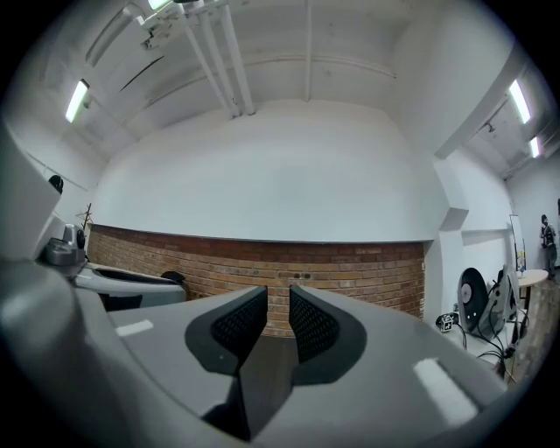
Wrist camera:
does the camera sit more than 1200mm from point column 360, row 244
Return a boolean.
False
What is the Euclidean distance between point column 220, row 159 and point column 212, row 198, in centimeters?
I get 38.6cm.
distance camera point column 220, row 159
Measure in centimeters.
Point column 220, row 159 sits about 106.4cm away.
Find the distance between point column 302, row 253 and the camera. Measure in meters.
About 0.916m from the camera.
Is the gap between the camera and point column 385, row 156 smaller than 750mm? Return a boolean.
False
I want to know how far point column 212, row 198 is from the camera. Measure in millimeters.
Approximately 958mm.
